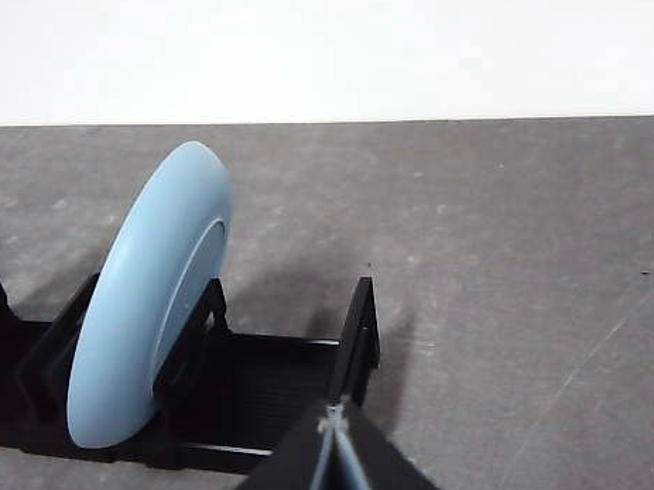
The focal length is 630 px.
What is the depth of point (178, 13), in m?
0.76
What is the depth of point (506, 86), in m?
0.74
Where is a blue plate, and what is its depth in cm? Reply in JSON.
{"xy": [168, 249], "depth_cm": 32.5}
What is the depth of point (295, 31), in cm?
75.0
